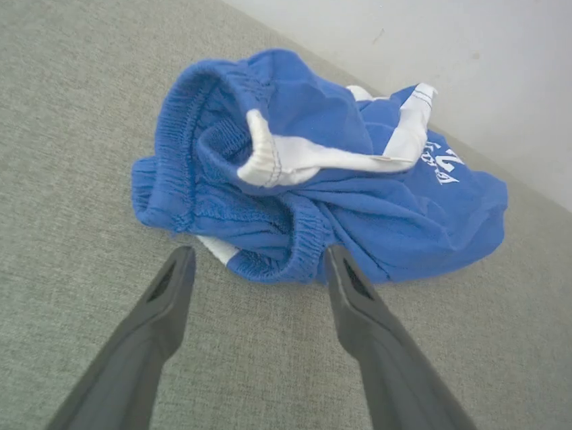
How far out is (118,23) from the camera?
8.16 inches

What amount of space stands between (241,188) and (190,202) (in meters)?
0.023

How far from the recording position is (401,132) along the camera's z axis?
22.2 cm

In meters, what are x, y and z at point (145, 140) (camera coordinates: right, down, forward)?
(-0.075, -0.040, 0.174)

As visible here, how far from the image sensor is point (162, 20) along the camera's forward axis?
9.08 inches

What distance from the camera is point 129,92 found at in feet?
0.602

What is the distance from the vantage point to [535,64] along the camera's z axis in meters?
0.437

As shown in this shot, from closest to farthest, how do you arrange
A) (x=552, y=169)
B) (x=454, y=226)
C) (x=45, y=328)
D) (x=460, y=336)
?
(x=45, y=328), (x=454, y=226), (x=460, y=336), (x=552, y=169)

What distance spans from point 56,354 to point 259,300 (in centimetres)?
8.6

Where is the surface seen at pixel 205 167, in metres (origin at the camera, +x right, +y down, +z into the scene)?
(-0.034, -0.020, 0.140)

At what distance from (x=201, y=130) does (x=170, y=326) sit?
8.7cm

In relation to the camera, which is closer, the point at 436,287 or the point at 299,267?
the point at 299,267

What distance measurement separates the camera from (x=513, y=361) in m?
0.244

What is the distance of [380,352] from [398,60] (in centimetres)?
47.6

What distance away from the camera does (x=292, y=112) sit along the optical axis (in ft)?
0.455

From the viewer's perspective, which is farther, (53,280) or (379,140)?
(379,140)

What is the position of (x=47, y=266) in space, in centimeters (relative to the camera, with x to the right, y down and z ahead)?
(-9.6, 2.1, 12.9)

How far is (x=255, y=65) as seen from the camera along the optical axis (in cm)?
13.2

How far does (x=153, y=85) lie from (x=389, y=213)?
15.5cm

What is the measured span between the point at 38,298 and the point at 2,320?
0.013 metres

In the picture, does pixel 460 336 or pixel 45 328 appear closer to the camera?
pixel 45 328

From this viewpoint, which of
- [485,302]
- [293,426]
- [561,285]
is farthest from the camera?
[561,285]

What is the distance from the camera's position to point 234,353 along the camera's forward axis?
0.150 m
